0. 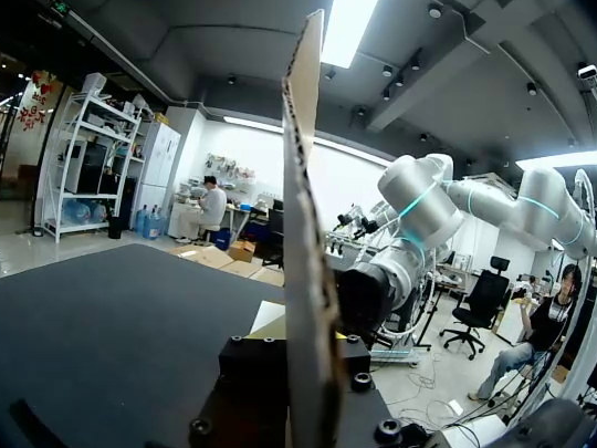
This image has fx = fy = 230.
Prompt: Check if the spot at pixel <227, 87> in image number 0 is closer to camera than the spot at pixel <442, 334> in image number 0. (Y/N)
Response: N

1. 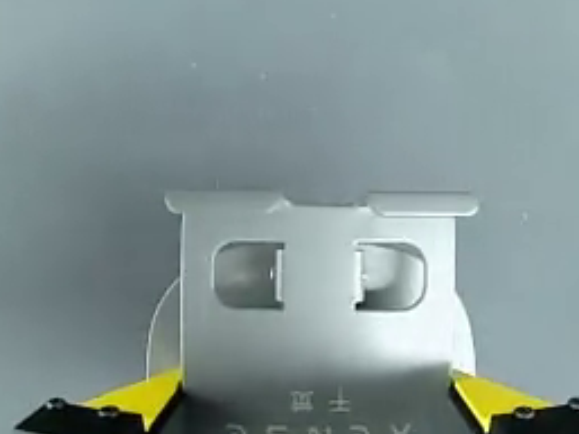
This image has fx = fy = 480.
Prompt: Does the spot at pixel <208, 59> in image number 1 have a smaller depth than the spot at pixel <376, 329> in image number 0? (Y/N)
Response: Y

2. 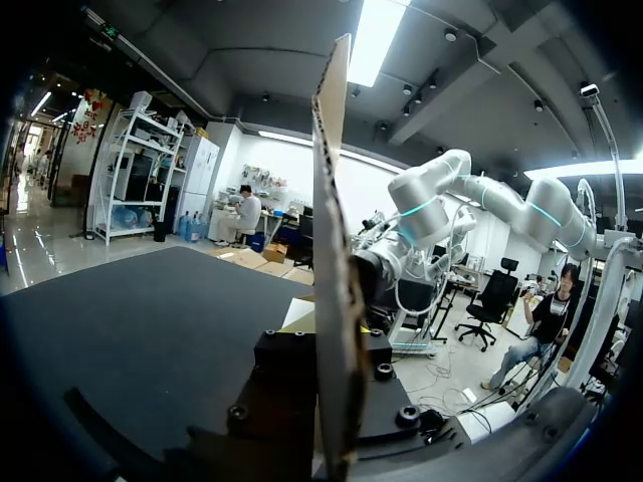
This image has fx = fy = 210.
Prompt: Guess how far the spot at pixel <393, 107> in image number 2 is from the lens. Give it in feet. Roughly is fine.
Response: approx. 11 ft

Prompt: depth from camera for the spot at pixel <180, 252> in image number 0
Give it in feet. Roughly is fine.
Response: approx. 5 ft

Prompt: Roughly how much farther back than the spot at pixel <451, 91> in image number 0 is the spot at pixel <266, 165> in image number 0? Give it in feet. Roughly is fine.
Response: approx. 8 ft

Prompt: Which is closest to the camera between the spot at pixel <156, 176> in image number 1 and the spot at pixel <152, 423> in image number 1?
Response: the spot at pixel <152, 423> in image number 1

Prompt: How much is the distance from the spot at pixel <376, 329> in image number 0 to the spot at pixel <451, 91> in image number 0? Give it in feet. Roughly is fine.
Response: approx. 12 ft

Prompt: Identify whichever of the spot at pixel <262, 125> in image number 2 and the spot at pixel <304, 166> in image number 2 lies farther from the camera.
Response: the spot at pixel <304, 166> in image number 2

